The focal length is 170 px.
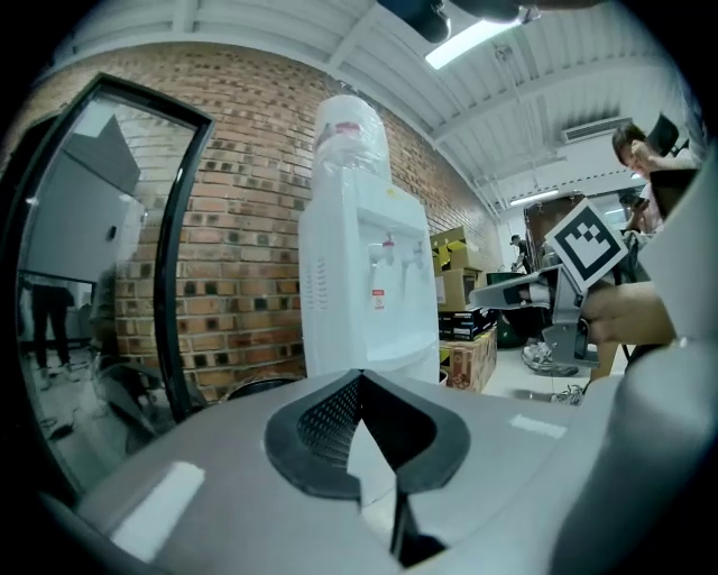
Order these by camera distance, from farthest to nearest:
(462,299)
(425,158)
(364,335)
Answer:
(425,158)
(462,299)
(364,335)

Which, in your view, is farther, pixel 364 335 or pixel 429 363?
pixel 429 363

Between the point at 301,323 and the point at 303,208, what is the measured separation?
0.49 m

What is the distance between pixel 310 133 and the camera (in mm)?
716

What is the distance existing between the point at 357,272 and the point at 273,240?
0.46 m

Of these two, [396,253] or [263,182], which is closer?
[396,253]

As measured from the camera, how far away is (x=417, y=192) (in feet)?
4.21

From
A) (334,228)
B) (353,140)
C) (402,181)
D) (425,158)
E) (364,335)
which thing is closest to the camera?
(364,335)

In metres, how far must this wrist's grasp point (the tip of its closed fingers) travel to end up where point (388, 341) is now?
0.27

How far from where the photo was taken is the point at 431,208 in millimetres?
1398

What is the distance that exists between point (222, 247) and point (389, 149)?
1.38 meters

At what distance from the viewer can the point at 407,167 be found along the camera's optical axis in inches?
49.47

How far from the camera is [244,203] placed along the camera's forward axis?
1.736 ft

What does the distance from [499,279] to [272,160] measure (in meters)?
1.70

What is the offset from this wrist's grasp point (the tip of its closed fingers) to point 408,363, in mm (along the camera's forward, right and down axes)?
(220, 98, 107)

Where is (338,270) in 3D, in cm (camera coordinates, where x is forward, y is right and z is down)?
(31.1, -3.8, -3.2)

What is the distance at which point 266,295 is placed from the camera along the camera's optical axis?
56.3 centimetres

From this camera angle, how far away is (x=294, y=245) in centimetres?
64.1

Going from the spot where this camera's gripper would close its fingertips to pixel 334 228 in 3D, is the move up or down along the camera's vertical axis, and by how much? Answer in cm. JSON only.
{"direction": "up", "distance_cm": 16.8}

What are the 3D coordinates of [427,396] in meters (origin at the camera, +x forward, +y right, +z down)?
(0.070, 0.033, 0.053)

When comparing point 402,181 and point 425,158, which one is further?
point 425,158

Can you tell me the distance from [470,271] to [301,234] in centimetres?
92.0

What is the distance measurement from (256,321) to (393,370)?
48.1cm

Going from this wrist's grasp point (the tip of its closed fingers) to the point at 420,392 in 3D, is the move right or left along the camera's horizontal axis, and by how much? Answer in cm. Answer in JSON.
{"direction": "right", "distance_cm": 2.3}

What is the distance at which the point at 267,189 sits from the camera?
1.913 feet

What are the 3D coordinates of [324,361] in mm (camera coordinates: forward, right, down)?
(370, -78, 171)

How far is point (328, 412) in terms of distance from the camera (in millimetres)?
72
